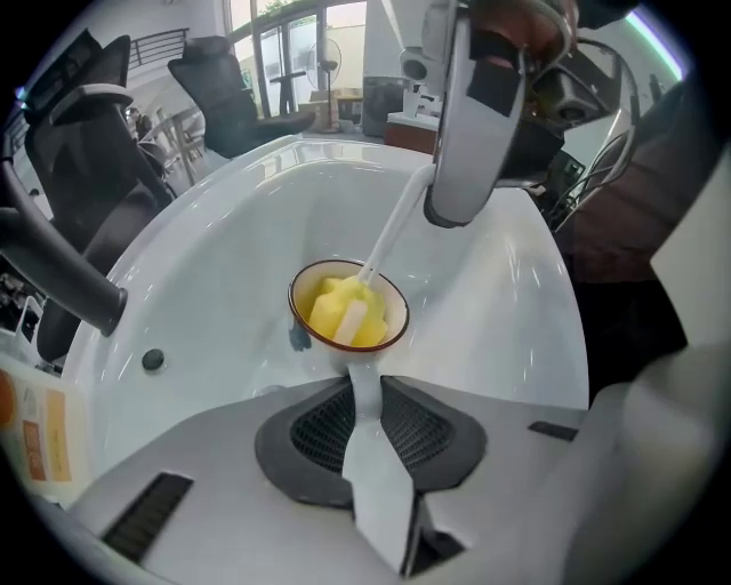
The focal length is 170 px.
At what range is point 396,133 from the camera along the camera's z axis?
0.593 meters

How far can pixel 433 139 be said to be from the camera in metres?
0.567

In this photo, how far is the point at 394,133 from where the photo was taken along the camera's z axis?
0.595 m

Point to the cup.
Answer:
(348, 305)
